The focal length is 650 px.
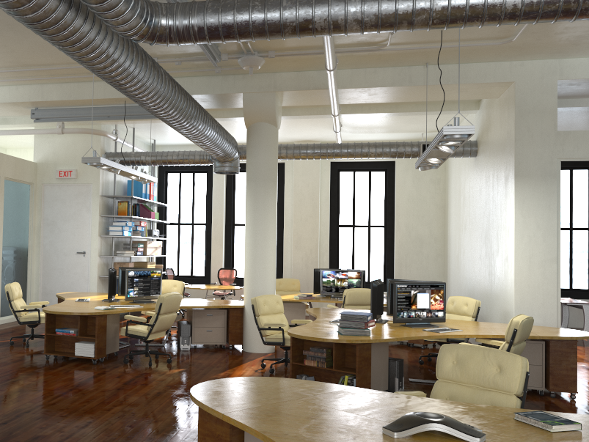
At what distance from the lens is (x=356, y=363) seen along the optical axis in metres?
7.10

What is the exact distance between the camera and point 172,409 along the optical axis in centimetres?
655

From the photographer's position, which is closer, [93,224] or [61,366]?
[61,366]

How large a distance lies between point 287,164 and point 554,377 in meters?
10.1

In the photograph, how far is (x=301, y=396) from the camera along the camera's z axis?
165 inches

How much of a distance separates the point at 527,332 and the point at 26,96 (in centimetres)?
842

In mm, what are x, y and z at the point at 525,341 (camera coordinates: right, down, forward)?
(2698, 1437, 8407)

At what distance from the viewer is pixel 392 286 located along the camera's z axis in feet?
30.5

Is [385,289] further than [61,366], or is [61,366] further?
[385,289]

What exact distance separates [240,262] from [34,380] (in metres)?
16.3

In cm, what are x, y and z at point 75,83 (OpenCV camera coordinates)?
(-368, -234, 1061)

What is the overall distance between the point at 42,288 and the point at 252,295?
5.96m

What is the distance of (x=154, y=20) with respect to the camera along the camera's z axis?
17.0 feet

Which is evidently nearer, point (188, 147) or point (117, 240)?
point (117, 240)

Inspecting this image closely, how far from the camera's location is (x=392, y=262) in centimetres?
1711

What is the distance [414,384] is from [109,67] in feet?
17.9

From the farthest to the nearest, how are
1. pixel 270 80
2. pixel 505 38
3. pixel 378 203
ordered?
pixel 378 203 → pixel 270 80 → pixel 505 38

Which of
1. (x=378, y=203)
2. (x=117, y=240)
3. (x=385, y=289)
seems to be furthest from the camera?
(x=378, y=203)

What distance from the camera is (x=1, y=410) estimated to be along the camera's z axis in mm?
6026

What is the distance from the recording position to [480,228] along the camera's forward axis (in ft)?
40.9

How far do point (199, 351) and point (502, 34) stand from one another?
244 inches

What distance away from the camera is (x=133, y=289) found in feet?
33.5

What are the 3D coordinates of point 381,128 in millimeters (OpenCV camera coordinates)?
(1897, -2084, 15313)
